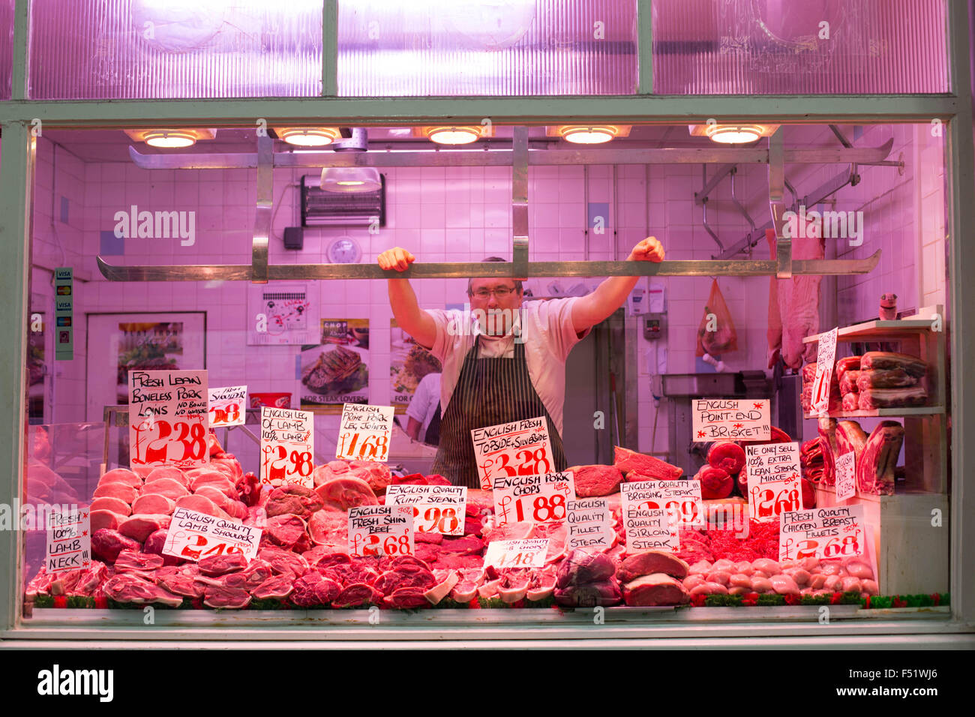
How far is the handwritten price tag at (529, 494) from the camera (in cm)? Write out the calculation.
Edge pixels: (494, 503), (575, 495)
Actual span ≈ 36.2 cm
Span in pixels = √((575 − 494)² + (503 − 495)²) = 81 px
Focal length ≈ 750 px
Depth = focal length × actual span ÷ span in pixels = 750 × 36.2 ÷ 81 = 335.2 cm
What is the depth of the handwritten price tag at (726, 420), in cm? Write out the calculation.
Edge pixels: (692, 421), (770, 419)
Actual span ≈ 35.7 cm
Span in pixels = √((770 − 692)² + (421 − 419)²) = 78 px
Depth = focal length × actual span ÷ span in pixels = 750 × 35.7 ÷ 78 = 343.3 cm
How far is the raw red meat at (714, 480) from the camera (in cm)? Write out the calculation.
Edge pixels: (694, 479), (734, 479)
Actual span ≈ 18.4 cm
Span in pixels = 734 − 694 = 40 px
Depth = focal length × actual span ÷ span in pixels = 750 × 18.4 ÷ 40 = 345.0 cm
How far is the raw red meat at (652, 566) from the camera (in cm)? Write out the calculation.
Edge pixels: (616, 570), (689, 566)
Actual span ≈ 27.4 cm
Span in pixels = √((689 − 616)² + (570 − 566)²) = 73 px
Depth = focal length × actual span ÷ span in pixels = 750 × 27.4 ÷ 73 = 281.5 cm
